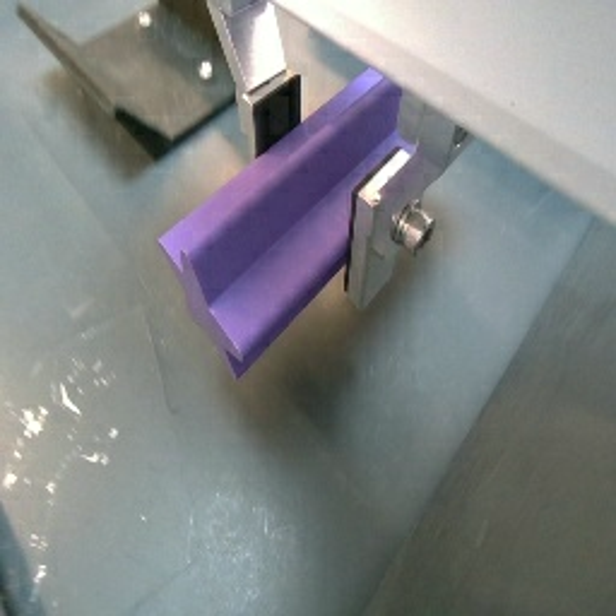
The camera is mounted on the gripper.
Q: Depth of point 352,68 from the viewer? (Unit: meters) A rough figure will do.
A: 0.27 m
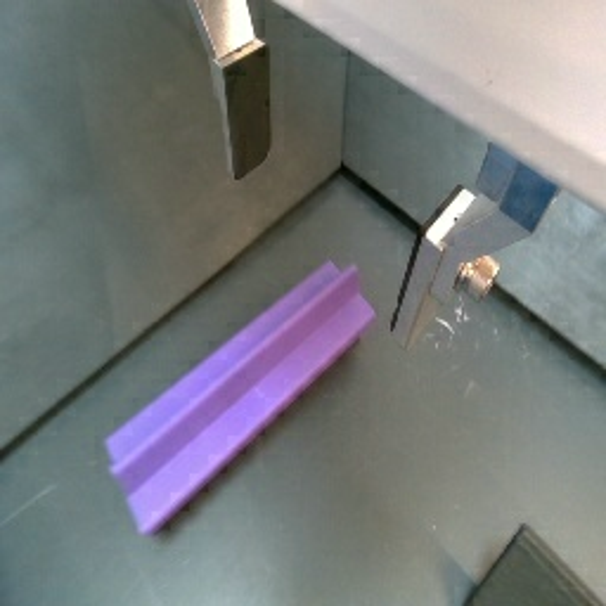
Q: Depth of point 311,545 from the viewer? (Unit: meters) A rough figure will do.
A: 0.19 m
